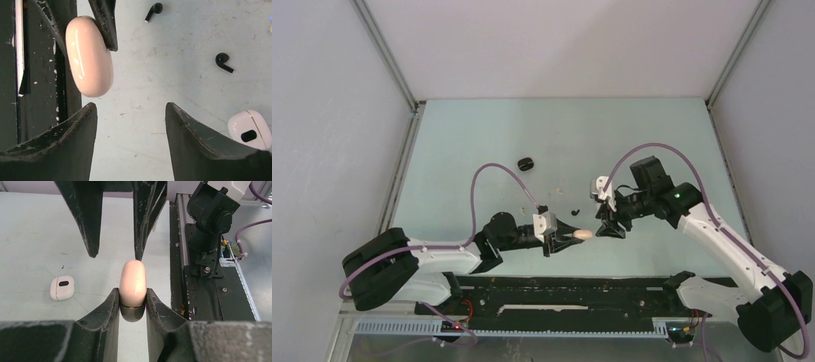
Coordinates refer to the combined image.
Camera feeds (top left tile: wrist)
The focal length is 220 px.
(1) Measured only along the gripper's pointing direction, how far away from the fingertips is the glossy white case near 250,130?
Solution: 1.6 inches
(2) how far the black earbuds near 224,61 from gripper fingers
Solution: 7.5 inches
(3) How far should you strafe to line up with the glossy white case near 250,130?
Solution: right 5.7 inches
